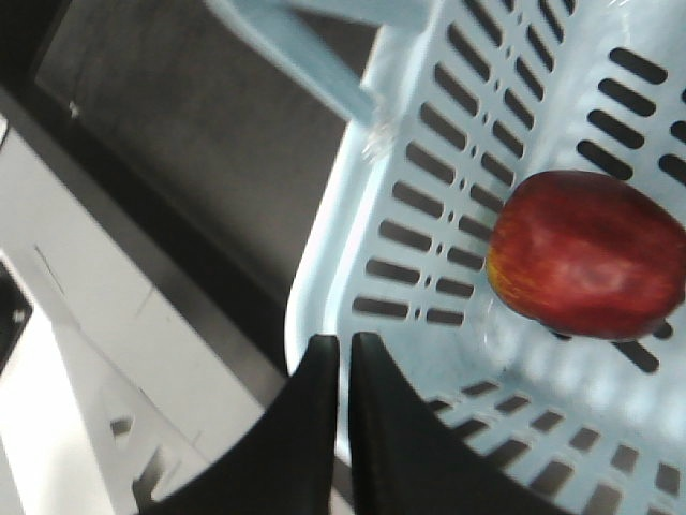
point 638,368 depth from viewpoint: 25.7 centimetres
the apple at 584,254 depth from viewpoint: 21.2 centimetres
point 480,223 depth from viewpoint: 25.8 centimetres
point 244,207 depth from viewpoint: 45.8 centimetres
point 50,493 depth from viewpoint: 36.4 centimetres
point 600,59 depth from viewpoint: 28.4 centimetres
